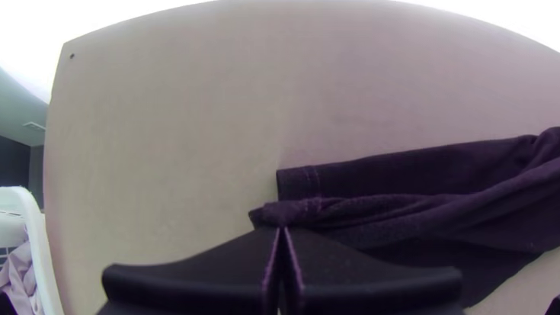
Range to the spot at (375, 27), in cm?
About 22 centimeters.
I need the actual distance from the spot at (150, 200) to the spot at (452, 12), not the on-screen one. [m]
About 0.39 meters.
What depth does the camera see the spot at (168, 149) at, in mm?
About 190 millimeters.
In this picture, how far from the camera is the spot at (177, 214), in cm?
About 18 centimeters.
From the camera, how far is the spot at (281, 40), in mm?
About 213 millimeters.
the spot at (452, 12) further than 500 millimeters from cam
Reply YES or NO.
NO.
